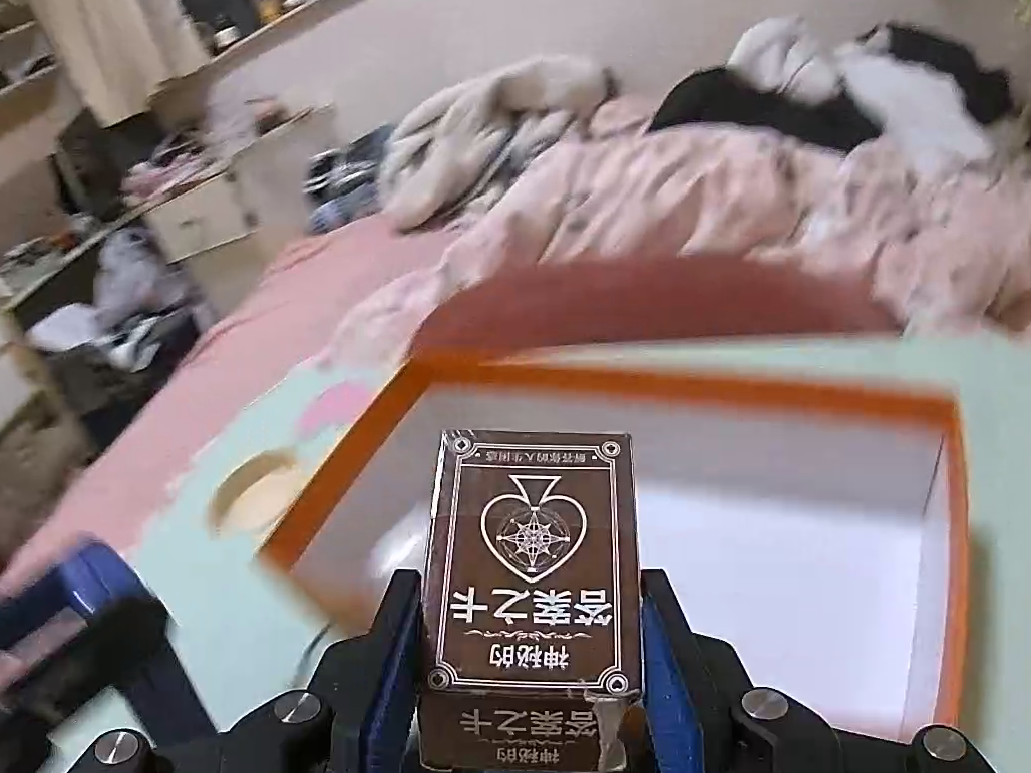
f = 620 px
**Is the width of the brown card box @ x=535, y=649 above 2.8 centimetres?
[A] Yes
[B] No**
A

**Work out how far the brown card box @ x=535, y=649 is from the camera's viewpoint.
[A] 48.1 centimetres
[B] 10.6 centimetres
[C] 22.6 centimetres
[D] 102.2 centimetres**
B

